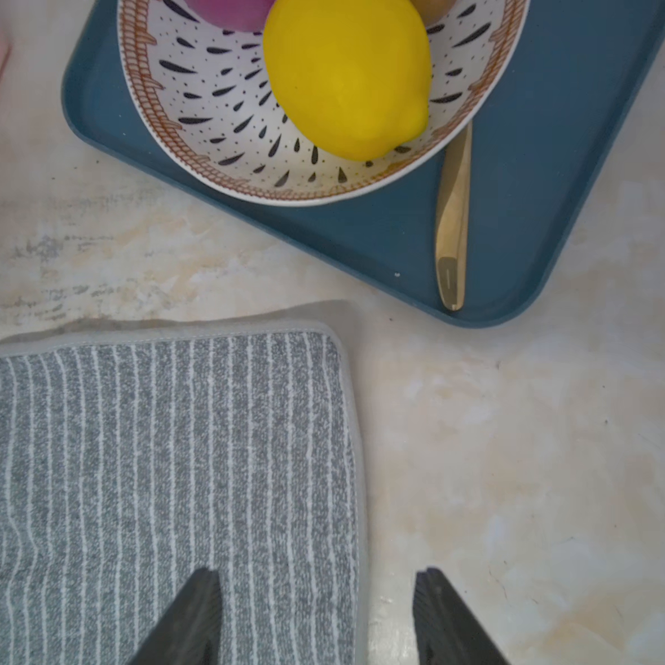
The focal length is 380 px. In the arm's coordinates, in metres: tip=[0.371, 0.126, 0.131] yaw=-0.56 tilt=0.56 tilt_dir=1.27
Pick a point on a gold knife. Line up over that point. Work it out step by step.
Gold knife: pixel (454, 193)
Spot straight below the gripper: (366, 468)
Offset right in the image: about 0.047 m
Offset up in the image: about 0.137 m
Image right, in the arm's axes = (cos(yaw), sin(yaw)) = (cos(-0.56), sin(-0.56)) = (0.847, -0.531)
Image up, in the arm's axes = (-sin(yaw), cos(yaw)) = (0.531, 0.847)
Move = offset right * image right + offset up * image up = 0.047 * (0.847, -0.531) + 0.137 * (0.531, 0.847) = (0.113, 0.091) m
New position = tip + move = (0.371, 0.126) + (0.113, 0.091) = (0.484, 0.217) m
Distance to move = sqrt(0.113^2 + 0.091^2) = 0.145 m
Already lined up (within 0.02 m)? 0.145 >= 0.02, so no
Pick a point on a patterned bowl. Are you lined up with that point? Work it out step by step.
Patterned bowl: pixel (206, 102)
Spot straight below the gripper: (366, 468)
Offset right in the image: about -0.089 m
Offset up in the image: about 0.191 m
Image right, in the arm's axes = (cos(yaw), sin(yaw)) = (cos(-0.56), sin(-0.56)) = (0.847, -0.531)
Image up, in the arm's axes = (-sin(yaw), cos(yaw)) = (0.531, 0.847)
Move = offset right * image right + offset up * image up = -0.089 * (0.847, -0.531) + 0.191 * (0.531, 0.847) = (0.026, 0.209) m
New position = tip + move = (0.371, 0.126) + (0.026, 0.209) = (0.397, 0.335) m
Distance to move = sqrt(0.026^2 + 0.209^2) = 0.211 m
Lined up (within 0.02 m)? 0.211 >= 0.02, so no
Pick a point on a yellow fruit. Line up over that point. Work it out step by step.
Yellow fruit: pixel (344, 50)
Spot straight below the gripper: (366, 468)
Offset right in the image: about -0.004 m
Offset up in the image: about 0.170 m
Image right, in the arm's axes = (cos(yaw), sin(yaw)) = (cos(-0.56), sin(-0.56)) = (0.847, -0.531)
Image up, in the arm's axes = (-sin(yaw), cos(yaw)) = (0.531, 0.847)
Move = offset right * image right + offset up * image up = -0.004 * (0.847, -0.531) + 0.170 * (0.531, 0.847) = (0.087, 0.146) m
New position = tip + move = (0.371, 0.126) + (0.087, 0.146) = (0.458, 0.272) m
Distance to move = sqrt(0.087^2 + 0.146^2) = 0.170 m
Already lined up (within 0.02 m)? 0.170 >= 0.02, so no
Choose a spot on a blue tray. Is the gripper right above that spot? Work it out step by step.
Blue tray: pixel (547, 120)
Spot straight below the gripper: (366, 468)
Offset right in the image: about 0.096 m
Offset up in the image: about 0.174 m
Image right, in the arm's axes = (cos(yaw), sin(yaw)) = (cos(-0.56), sin(-0.56)) = (0.847, -0.531)
Image up, in the arm's axes = (-sin(yaw), cos(yaw)) = (0.531, 0.847)
Move = offset right * image right + offset up * image up = 0.096 * (0.847, -0.531) + 0.174 * (0.531, 0.847) = (0.174, 0.096) m
New position = tip + move = (0.371, 0.126) + (0.174, 0.096) = (0.545, 0.222) m
Distance to move = sqrt(0.174^2 + 0.096^2) = 0.199 m
Lined up (within 0.02 m)? 0.199 >= 0.02, so no
